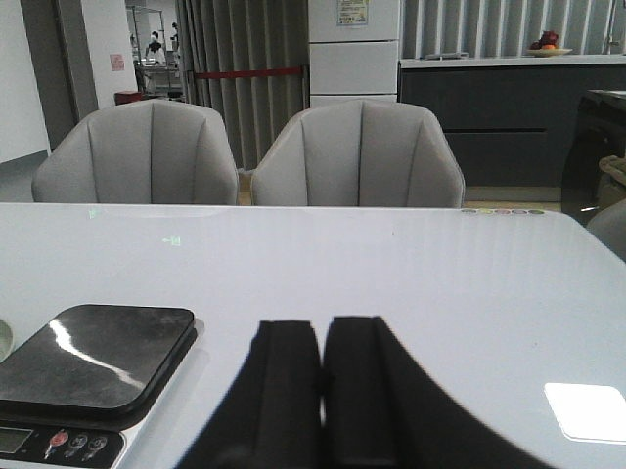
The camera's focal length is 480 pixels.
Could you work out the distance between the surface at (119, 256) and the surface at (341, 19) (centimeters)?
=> 269.5 cm
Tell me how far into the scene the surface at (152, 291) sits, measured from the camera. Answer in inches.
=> 23.5 in
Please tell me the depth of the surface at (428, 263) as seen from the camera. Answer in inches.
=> 25.6 in
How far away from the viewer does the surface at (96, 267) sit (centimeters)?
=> 67.1 cm
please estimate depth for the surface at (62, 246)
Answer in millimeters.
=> 752 mm
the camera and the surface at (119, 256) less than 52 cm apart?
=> No
